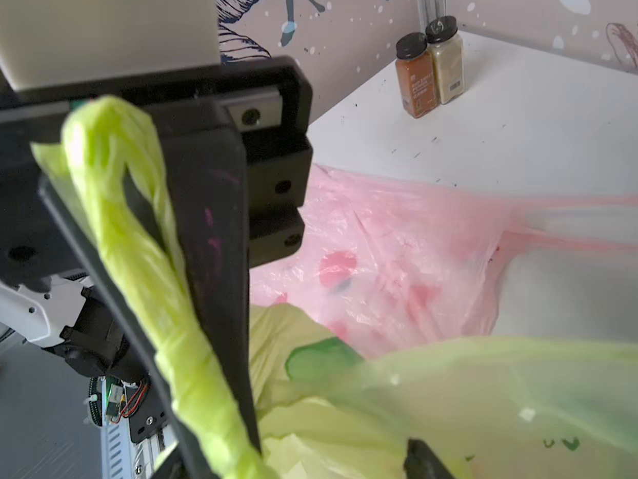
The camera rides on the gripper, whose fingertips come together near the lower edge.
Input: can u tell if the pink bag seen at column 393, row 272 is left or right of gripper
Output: The pink bag seen at column 393, row 272? right.
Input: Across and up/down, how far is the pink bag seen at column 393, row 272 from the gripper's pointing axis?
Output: The gripper should go 117 mm right and 118 mm down.
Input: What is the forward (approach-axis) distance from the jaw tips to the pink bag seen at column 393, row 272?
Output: 318 mm forward.
